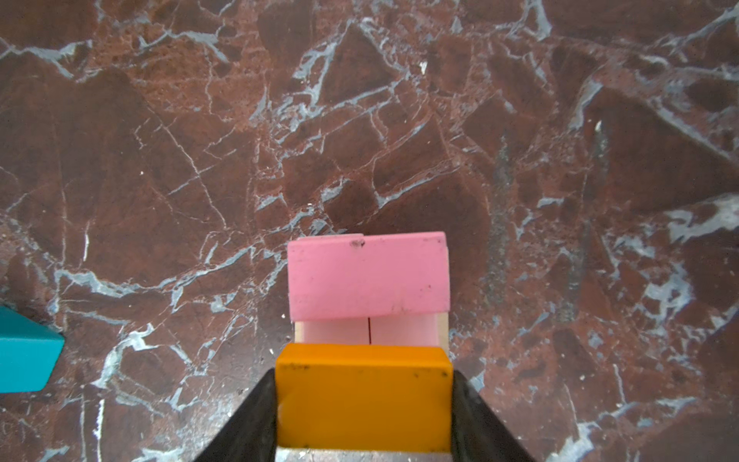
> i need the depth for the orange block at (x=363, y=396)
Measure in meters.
The depth is 0.086 m.
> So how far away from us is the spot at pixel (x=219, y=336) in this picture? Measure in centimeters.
About 14.2 cm from the camera.
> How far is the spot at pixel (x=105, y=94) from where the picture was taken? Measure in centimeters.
That's 14.7 cm.
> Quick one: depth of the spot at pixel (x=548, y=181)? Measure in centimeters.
Roughly 14.5 cm from the viewpoint.
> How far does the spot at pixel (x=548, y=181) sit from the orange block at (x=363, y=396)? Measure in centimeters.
I'd say 14.2 cm.
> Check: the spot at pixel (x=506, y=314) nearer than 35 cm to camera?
Yes
